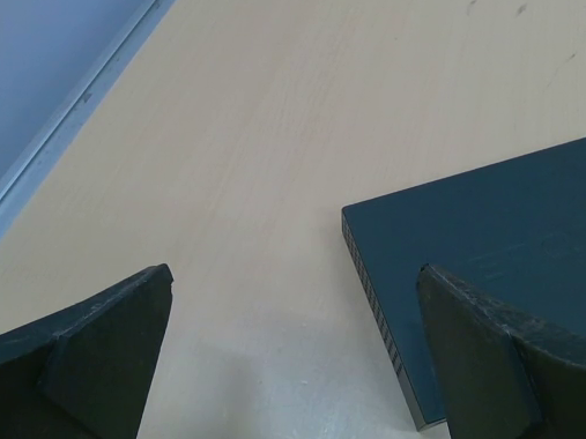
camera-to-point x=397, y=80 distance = 0.282 m
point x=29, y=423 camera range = 0.078 m
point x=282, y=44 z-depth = 0.311 m
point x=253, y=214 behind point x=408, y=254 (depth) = 0.049 m
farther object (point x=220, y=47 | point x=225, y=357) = Point x=220, y=47
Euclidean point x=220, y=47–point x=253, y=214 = 0.141 m
